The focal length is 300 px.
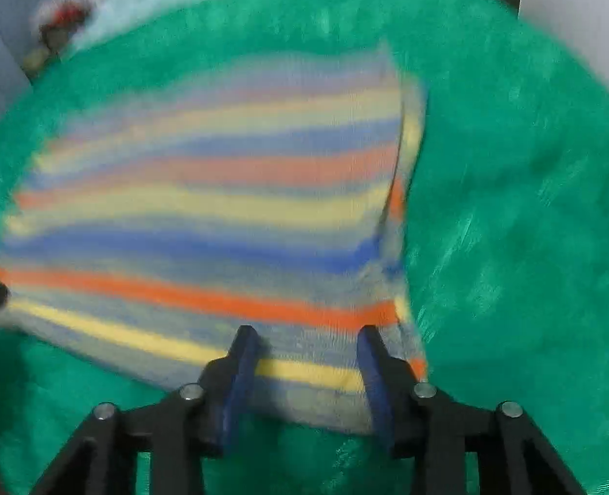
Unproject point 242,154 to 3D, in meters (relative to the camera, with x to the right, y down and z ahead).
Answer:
(-0.037, -0.056, 0.172)

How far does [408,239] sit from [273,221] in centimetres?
6.6

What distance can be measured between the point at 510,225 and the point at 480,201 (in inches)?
0.79

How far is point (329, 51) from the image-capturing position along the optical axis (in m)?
0.222

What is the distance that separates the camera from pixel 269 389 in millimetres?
111

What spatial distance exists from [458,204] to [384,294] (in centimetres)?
6.1

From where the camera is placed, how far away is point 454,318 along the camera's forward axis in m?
0.111

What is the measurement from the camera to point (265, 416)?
0.106m

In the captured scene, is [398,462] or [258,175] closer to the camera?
[398,462]

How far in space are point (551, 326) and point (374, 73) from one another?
0.203 m

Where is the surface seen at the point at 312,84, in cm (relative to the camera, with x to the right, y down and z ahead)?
(0.6, -12.2, 19.8)

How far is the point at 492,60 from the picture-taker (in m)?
0.185

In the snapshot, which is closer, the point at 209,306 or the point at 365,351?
the point at 365,351

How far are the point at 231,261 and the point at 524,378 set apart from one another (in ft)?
0.479

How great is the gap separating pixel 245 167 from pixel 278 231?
5.1cm

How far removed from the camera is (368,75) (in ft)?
0.639

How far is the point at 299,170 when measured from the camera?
0.158 metres

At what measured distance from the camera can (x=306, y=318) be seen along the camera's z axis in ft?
0.400

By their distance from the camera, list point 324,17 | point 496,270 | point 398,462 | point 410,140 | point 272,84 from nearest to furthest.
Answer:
point 398,462 → point 496,270 → point 410,140 → point 272,84 → point 324,17

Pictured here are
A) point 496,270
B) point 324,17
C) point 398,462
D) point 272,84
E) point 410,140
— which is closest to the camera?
point 398,462

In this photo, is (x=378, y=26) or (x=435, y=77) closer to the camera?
(x=435, y=77)

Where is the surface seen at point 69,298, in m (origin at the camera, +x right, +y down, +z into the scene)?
(-0.151, 0.032, 0.145)

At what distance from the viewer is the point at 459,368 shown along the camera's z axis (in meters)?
0.101
